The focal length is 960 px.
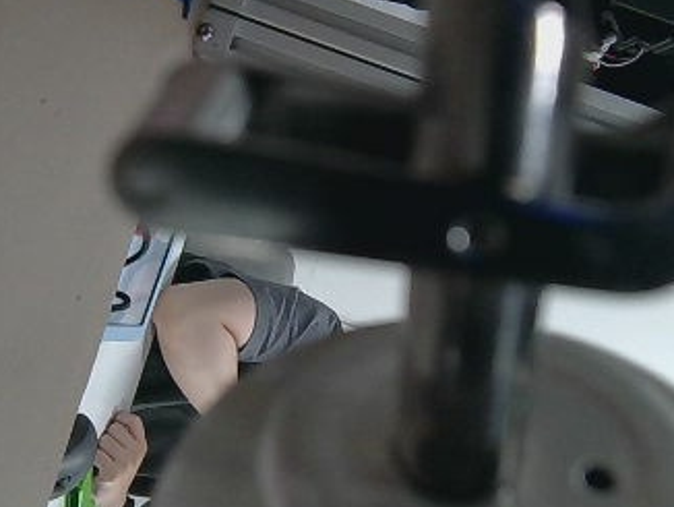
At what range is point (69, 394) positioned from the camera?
61.6cm

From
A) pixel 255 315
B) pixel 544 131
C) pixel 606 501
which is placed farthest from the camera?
pixel 255 315

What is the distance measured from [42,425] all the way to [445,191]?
1.729ft

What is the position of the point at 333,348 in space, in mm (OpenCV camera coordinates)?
(0, 14, 139)

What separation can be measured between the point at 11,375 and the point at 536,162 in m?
0.44

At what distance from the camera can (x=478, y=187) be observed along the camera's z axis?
0.320 feet

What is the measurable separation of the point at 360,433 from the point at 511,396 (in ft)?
0.07

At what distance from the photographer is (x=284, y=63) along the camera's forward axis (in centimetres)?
58.5

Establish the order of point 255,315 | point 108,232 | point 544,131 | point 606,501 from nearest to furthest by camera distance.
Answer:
point 544,131 < point 606,501 < point 108,232 < point 255,315

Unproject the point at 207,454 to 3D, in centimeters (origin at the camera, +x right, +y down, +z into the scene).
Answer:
(-1.8, 2.8, 13.0)

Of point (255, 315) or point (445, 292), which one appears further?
point (255, 315)

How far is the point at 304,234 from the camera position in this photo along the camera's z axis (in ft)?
0.33

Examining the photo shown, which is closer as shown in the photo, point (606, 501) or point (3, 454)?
point (606, 501)

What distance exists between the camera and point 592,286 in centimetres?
10.0

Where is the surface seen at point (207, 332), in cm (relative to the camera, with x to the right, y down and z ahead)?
(-17.0, 10.4, 125.1)

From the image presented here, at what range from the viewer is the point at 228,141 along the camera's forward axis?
0.328 feet

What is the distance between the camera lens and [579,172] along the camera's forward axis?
0.350 feet

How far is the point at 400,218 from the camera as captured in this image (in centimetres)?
9.9

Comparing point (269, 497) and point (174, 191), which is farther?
point (269, 497)

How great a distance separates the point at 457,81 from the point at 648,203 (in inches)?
0.93

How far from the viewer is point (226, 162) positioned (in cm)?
9.9

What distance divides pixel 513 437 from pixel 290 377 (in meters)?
0.04

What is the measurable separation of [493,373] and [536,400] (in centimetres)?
2.4
